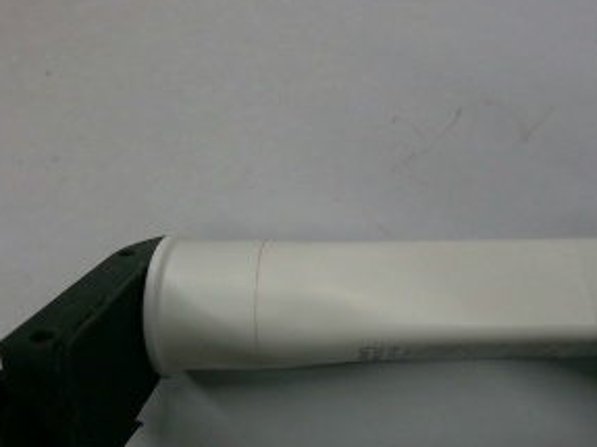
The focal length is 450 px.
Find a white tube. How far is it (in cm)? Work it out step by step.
Location: (402, 304)
Edge pixels: (402, 242), (402, 358)
Span in pixels = 358 - 242 = 116 px
Real span ≈ 1.9 cm
Distance = focal length × real span / span in pixels = 450 × 1.9 / 116 = 7.4 cm
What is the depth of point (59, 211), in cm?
11.0
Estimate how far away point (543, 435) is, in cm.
9.1
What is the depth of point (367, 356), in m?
0.075
